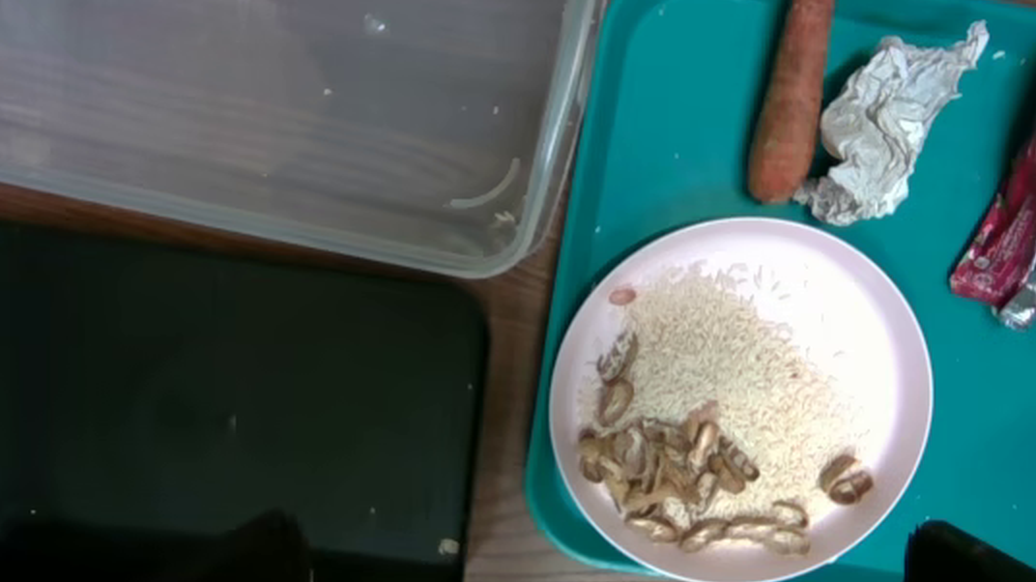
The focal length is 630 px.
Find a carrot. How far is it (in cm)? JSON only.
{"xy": [785, 136], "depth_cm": 27.4}
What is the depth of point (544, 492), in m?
0.324
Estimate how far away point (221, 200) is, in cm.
29.9
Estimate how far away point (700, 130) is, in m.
0.300
